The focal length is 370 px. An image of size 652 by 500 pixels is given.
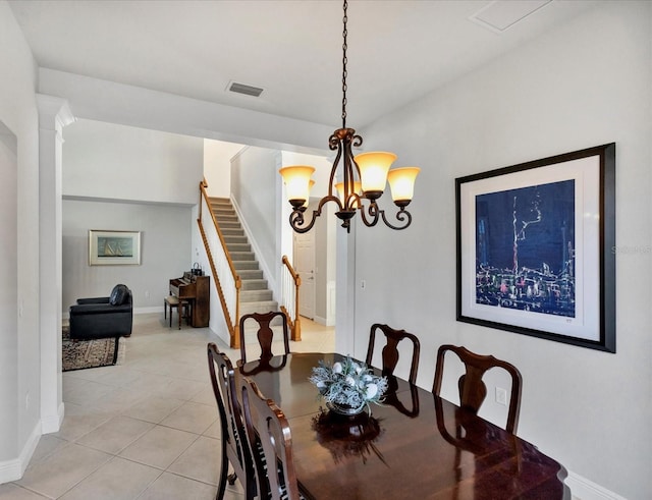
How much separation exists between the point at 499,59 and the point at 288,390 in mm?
2533

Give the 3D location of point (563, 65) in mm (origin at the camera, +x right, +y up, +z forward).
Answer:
(1402, 1087, 2188)

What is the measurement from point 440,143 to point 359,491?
8.58 feet

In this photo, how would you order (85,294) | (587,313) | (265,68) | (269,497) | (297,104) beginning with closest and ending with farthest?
(269,497) < (587,313) < (265,68) < (297,104) < (85,294)

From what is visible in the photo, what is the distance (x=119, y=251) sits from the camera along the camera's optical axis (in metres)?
8.03

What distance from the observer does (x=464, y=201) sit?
276 centimetres

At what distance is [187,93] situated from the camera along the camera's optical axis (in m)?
3.14

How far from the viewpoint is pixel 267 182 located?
23.1 feet

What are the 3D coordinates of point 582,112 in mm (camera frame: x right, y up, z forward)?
(1451, 779, 2102)

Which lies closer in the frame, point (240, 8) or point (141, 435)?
point (240, 8)

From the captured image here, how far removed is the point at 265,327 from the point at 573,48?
8.55 feet

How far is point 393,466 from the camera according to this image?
4.06ft

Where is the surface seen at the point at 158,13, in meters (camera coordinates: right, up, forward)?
(-0.95, 1.34, 2.11)

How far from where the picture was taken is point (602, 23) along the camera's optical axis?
6.61 ft

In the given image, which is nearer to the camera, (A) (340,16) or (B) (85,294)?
(A) (340,16)

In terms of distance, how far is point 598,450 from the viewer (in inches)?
79.2

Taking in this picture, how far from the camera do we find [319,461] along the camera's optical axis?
49.6 inches

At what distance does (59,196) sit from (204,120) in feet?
4.33

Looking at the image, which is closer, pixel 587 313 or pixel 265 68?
pixel 587 313

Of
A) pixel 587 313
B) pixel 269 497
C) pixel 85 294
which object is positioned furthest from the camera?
pixel 85 294

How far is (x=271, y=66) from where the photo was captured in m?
2.70

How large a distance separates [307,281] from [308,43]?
573cm

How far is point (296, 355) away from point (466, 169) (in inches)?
72.8
